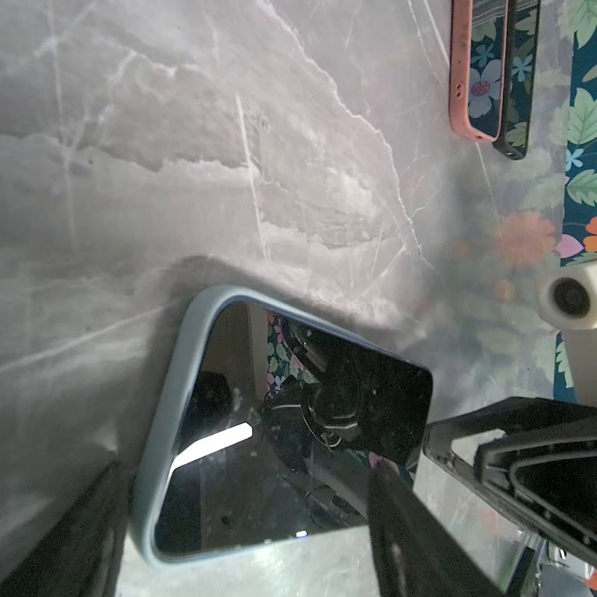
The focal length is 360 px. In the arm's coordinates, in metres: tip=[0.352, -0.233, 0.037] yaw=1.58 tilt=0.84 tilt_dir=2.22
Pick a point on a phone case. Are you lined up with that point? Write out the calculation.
Phone case: pixel (163, 398)
Where the gripper would land, going straight down: (211, 462)
Gap right in the image ≈ -0.012 m
Gap up in the image ≈ 0.019 m
Image right, in the arm's axes = (cos(yaw), sin(yaw)) = (cos(1.58), sin(1.58)) = (-0.009, 1.000)
Image up, in the arm's axes = (-sin(yaw), cos(yaw)) = (-1.000, -0.009)
Move = gap right * image right + gap up * image up = -0.012 * (-0.009, 1.000) + 0.019 * (-1.000, -0.009) = (-0.019, -0.012) m
Target = tip + move = (0.352, -0.233) + (-0.019, -0.012) = (0.333, -0.245) m
Distance to move = sqrt((-0.019)^2 + (-0.012)^2) = 0.022 m
Lined up (within 0.02 m)? 0.022 >= 0.02, so no
